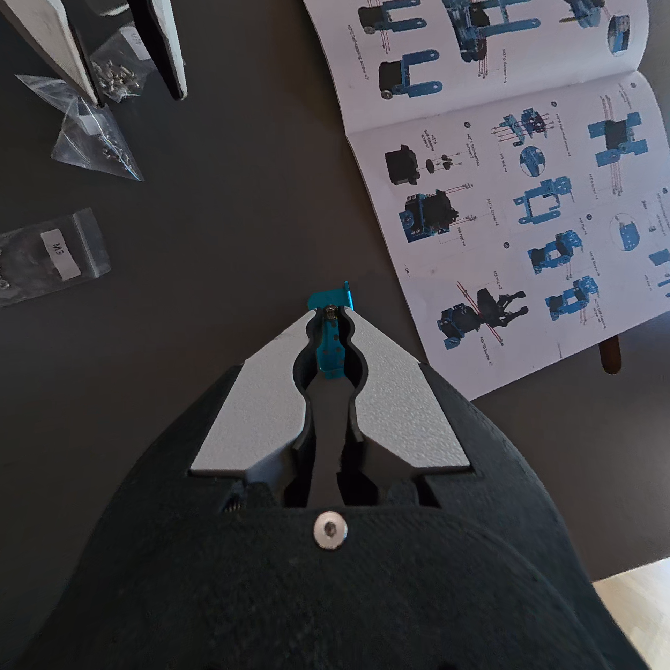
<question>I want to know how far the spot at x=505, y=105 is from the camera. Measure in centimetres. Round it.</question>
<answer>22 centimetres</answer>
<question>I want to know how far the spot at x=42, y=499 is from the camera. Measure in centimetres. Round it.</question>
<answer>16 centimetres</answer>
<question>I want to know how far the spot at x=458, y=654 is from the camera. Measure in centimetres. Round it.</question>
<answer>4 centimetres</answer>
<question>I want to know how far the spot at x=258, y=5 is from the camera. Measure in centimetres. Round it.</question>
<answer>19 centimetres</answer>
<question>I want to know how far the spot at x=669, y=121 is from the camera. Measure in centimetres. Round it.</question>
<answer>25 centimetres</answer>
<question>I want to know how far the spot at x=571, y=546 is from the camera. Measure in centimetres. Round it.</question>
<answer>5 centimetres</answer>
